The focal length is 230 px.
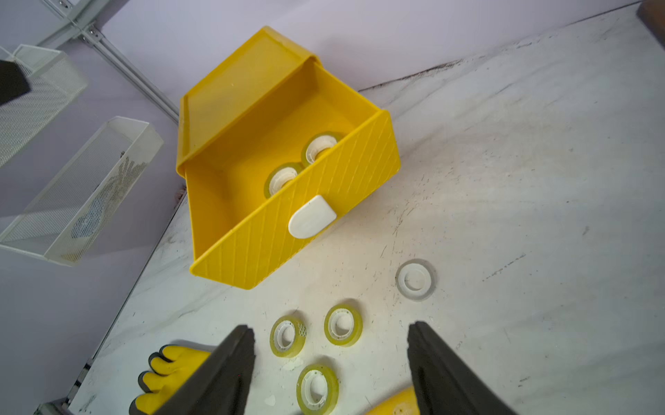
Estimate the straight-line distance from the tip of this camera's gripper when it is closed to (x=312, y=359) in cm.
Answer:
25.7

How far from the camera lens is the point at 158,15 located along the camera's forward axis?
0.528m

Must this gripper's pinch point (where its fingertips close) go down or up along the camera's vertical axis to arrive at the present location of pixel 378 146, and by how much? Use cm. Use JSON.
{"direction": "up", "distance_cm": 9.1}

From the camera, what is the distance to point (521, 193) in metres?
0.298

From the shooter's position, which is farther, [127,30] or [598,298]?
[127,30]

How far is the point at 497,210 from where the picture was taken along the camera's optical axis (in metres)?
0.300

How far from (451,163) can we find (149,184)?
80.0 cm

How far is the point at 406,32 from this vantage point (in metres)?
0.447

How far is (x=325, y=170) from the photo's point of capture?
0.173m

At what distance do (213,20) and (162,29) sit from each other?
5.93 inches

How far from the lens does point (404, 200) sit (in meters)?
0.366

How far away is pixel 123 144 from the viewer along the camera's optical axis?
60.9cm

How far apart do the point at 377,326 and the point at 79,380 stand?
0.696 meters

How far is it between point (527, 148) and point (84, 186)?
2.894 feet

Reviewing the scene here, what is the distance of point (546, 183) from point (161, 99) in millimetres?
940

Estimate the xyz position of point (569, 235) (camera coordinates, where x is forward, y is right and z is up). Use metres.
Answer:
(0.255, 0.265, -0.034)

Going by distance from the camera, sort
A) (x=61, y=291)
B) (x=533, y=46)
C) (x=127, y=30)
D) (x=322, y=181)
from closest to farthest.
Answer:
(x=322, y=181)
(x=533, y=46)
(x=61, y=291)
(x=127, y=30)

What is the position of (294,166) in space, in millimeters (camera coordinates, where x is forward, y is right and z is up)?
(250, -36, 36)

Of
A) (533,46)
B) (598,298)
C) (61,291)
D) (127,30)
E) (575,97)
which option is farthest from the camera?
(127,30)

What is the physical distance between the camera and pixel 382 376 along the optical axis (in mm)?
265

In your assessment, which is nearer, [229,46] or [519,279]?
[519,279]

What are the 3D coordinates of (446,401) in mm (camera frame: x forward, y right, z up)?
(65, 33, -52)

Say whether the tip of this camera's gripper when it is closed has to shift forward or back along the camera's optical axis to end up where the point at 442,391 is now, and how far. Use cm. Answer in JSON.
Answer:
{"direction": "back", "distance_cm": 2.9}

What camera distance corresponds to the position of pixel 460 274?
28.2 centimetres

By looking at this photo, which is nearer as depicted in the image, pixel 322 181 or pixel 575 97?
pixel 322 181

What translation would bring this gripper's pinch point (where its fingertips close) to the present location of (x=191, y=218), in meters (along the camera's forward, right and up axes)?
(0.115, -0.124, 0.037)

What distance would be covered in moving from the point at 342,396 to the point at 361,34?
0.562m
